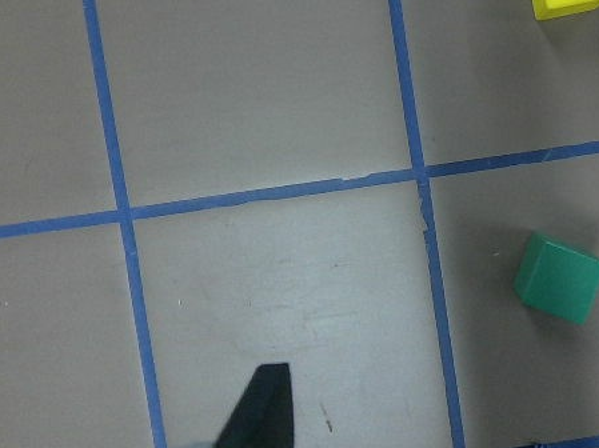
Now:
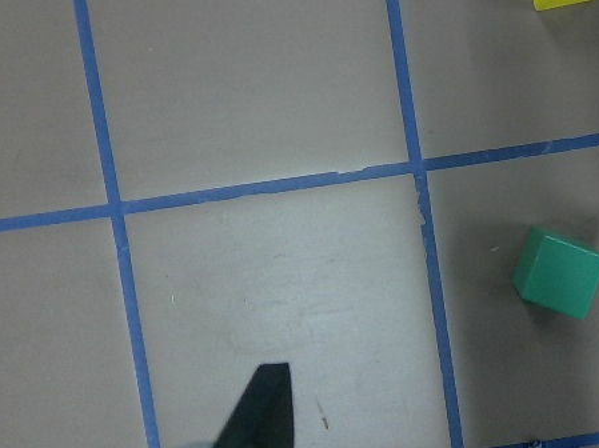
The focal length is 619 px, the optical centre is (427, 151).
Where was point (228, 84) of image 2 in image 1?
[235, 92]
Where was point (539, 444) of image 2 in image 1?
[540, 447]
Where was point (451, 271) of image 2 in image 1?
[453, 276]
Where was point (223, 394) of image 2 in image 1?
[229, 396]
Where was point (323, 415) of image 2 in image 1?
[327, 418]
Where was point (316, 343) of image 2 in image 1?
[321, 347]
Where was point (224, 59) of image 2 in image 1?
[231, 68]
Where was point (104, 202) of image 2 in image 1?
[113, 207]
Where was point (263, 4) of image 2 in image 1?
[269, 14]
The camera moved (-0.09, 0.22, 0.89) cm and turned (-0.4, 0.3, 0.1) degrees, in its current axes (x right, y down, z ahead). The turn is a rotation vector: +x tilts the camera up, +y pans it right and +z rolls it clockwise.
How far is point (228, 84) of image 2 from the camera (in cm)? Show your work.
Match in image 1: (235, 92)
Lens distortion: small
With the camera's turn undone = (235, 92) rotated by (0.4, -0.3, -0.1) degrees = (231, 88)
Parallax in y = 88 - 84 = 4 px, too small to triangulate
Depth by eye ~ 48.4 cm
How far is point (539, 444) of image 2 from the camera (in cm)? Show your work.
Match in image 1: (540, 447)
Lens distortion: small
With the camera's turn undone = (540, 447) rotated by (0.4, -0.3, -0.1) degrees = (537, 441)
Parallax in y = 441 - 444 = -3 px, too small to triangulate
Depth by eye ~ 49.4 cm
